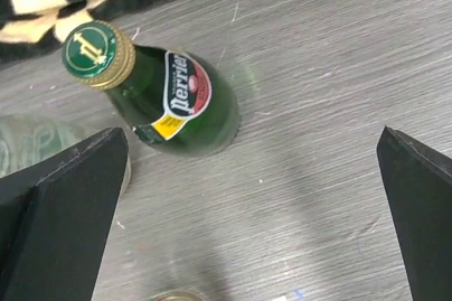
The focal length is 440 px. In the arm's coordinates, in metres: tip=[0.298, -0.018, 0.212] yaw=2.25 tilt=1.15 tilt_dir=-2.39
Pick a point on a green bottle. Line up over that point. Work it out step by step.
Green bottle: at (171, 100)
Spot straight below the gripper: (296, 178)
Error right in the picture ≈ -0.055 m
Error up in the picture ≈ 0.033 m
Picture right, in the arm's axes = (cos(yaw), sin(yaw)) = (cos(2.25), sin(2.25)) = (-0.628, 0.778)
Picture up, in the arm's axes = (-sin(yaw), cos(yaw)) = (-0.778, -0.628)
Move = error right * picture right + error up * picture up = -0.055 * (-0.628, 0.778) + 0.033 * (-0.778, -0.628) = (0.009, -0.064) m
New position = tip + move = (0.298, -0.018) + (0.009, -0.064) = (0.307, -0.082) m
Distance to move = sqrt(0.009^2 + (-0.064)^2) = 0.065 m
Lined up before moving (within 0.02 m)? 0.065 >= 0.02, so no
